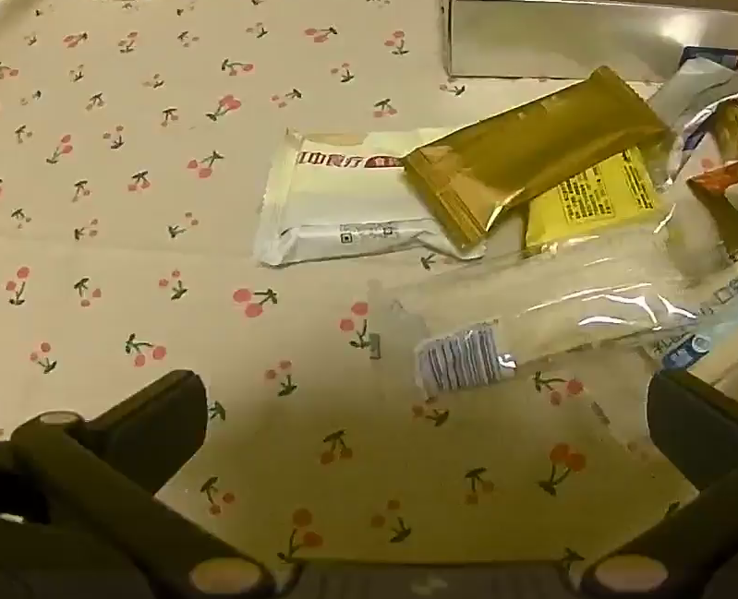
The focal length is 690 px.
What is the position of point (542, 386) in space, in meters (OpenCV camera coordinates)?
(0.058, 0.030, 0.228)

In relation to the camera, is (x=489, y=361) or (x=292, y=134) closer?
(x=489, y=361)

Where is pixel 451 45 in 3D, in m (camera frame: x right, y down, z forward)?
(0.036, -0.112, 0.287)

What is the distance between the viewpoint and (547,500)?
0.208 m

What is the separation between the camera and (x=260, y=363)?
24.4cm

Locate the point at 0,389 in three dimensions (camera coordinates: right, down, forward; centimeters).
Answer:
(-14.7, 3.9, 24.6)

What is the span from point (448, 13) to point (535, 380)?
0.157 metres

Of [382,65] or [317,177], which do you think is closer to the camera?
[317,177]

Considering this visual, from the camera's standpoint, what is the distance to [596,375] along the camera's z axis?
227 mm

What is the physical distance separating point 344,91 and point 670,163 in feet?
0.494

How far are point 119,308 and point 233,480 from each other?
8.6cm

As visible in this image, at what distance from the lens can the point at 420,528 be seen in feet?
0.684

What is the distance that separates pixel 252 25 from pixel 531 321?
0.750ft

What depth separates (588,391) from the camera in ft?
0.737

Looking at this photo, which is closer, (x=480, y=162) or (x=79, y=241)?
(x=480, y=162)

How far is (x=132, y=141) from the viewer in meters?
0.306

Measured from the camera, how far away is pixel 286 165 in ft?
0.868

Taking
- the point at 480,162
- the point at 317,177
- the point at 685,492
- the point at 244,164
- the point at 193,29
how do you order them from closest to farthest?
the point at 685,492, the point at 480,162, the point at 317,177, the point at 244,164, the point at 193,29

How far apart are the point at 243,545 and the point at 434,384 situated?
0.268 ft

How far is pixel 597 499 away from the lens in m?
0.206

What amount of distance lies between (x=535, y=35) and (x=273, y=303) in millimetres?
159

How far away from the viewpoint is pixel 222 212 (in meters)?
0.279

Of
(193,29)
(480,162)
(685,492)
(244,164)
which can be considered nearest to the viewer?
(685,492)
